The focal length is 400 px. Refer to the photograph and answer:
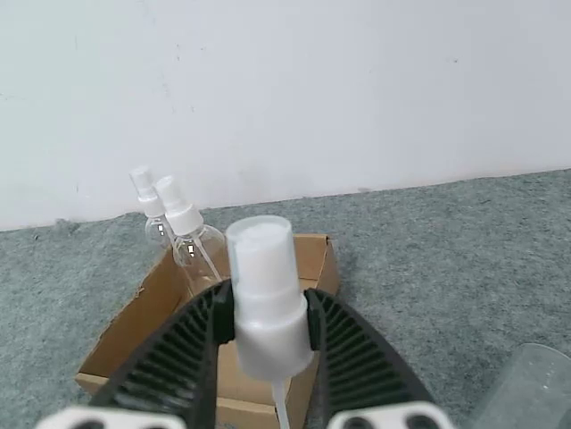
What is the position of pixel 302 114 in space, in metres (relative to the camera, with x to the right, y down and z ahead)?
(0.013, -0.136, 0.546)

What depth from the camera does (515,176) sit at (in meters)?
0.537

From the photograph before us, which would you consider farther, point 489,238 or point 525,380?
point 489,238

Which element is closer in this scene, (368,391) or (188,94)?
(368,391)

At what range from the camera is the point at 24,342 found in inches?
19.72

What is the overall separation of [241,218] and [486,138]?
0.363m

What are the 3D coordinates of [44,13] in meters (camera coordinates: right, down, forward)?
(-0.303, -0.245, 0.487)

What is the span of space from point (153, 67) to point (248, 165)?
7.23 inches

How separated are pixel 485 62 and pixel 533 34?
5.4cm

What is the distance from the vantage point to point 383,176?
594 mm

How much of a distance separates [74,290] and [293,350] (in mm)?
542

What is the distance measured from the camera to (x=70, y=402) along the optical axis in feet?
1.340

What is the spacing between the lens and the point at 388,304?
406 millimetres

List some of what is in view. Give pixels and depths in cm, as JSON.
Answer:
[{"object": "white wall", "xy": [357, 89], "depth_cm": 51.5}]

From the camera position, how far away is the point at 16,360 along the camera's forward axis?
18.85 inches

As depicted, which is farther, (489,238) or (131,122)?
(131,122)

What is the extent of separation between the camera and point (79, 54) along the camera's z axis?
0.521 meters

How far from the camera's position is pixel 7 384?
0.451m
